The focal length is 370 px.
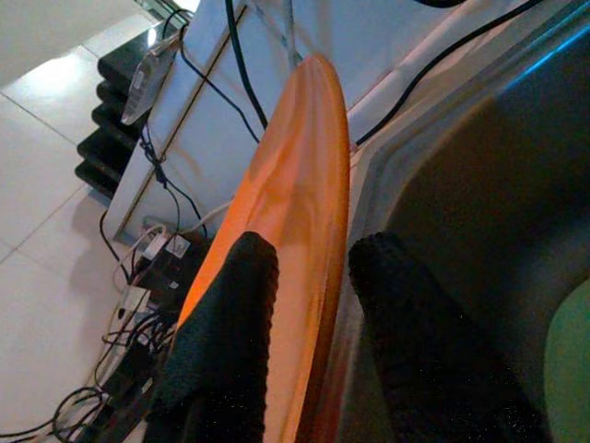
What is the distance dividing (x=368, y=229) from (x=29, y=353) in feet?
2.210

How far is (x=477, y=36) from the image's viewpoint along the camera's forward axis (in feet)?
1.042

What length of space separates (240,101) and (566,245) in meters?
0.363

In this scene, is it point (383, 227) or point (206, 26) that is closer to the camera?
point (383, 227)

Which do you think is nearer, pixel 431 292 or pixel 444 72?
pixel 431 292

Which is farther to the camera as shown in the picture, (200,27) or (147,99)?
(147,99)

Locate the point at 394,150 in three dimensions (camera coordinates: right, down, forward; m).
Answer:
(0.096, -0.065, 0.346)

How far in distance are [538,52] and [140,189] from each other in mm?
609

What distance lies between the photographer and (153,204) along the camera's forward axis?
27.75 inches

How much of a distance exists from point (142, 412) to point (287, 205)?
457 millimetres

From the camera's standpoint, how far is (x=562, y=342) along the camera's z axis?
270 mm

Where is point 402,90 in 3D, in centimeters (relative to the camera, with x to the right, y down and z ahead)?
(11.6, -13.5, 38.2)

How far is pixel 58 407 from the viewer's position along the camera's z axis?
638mm

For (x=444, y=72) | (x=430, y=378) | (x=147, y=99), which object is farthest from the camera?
(x=147, y=99)

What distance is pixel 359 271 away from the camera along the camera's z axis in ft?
0.297

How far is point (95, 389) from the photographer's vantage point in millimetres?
670

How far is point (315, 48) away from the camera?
0.387m

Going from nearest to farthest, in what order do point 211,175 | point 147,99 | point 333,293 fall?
point 333,293
point 147,99
point 211,175

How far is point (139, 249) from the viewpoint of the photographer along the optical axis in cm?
75.2

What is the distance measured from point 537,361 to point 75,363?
2.407 ft

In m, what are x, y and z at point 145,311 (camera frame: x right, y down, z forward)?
(-0.271, 0.169, 0.677)

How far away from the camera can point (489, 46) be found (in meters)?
0.304

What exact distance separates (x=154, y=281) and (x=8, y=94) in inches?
22.81
